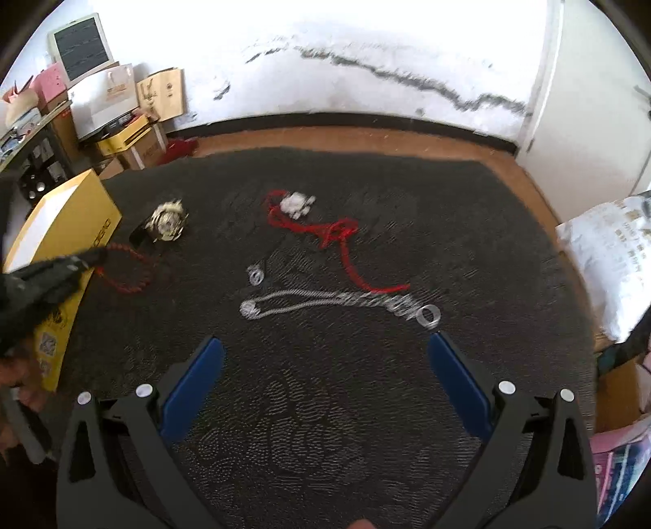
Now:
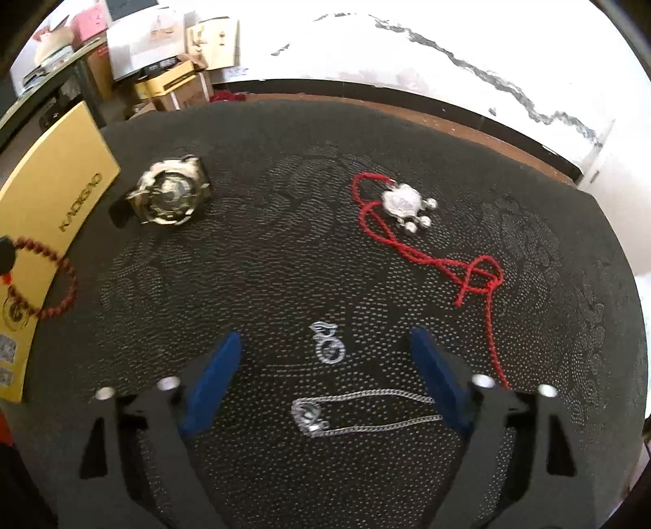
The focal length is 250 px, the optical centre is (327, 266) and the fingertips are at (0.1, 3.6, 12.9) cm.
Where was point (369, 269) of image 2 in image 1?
[274, 241]
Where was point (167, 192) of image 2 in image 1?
[167, 221]
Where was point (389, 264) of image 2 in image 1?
[285, 236]
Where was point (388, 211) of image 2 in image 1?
[283, 210]
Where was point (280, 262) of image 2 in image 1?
[228, 249]
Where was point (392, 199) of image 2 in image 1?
[285, 203]
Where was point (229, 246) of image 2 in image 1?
[202, 247]
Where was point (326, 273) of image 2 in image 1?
[252, 247]
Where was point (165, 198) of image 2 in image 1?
[166, 225]
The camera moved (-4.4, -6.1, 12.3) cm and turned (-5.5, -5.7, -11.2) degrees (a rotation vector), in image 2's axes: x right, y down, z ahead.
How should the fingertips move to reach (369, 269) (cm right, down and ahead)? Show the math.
In image 1: (274, 241)
Lens distortion: small
Corrected for the turn = (274, 241) rotated by (5.5, 5.7, 11.2) degrees = (307, 210)
Disparity in x = 307 - 369 = -62 px
Pixels from centre = 307 - 327 = -20 px
Depth = (focal length · move right - pixels from centre · move ahead) / disparity = (250 · (-4.4) - (-20) · 12.3) / (-62) = (-1100 - (-246)) / (-62) = -854 / (-62) = 13.8 cm
Right of the camera = (x - centre x) · depth / focal length = (369 - 327) · 13.8 / 250 = 2.3 cm
Down from the camera = (y - centre y) · depth / focal length = (269 - 266) · 13.8 / 250 = 0.2 cm
Offset = (right, down, depth) - fingertips = (2.3, 0.2, 13.8) - (0.1, 3.6, 12.9) = (2.2, -3.4, 0.9) cm
If I closed now, would that point be between the fingertips? no
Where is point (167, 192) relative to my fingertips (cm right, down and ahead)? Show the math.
In image 1: (167, 221)
Lens distortion: too large to triangulate
Depth by eye ≈ 13.4 cm
Right of the camera ≈ -10.4 cm
Down from the camera ≈ -4.9 cm
Offset = (right, down, depth) - fingertips = (-10.4, -4.9, 13.4) - (0.1, 3.6, 12.9) = (-10.5, -8.5, 0.5) cm
If I closed now, would that point be between the fingertips? no
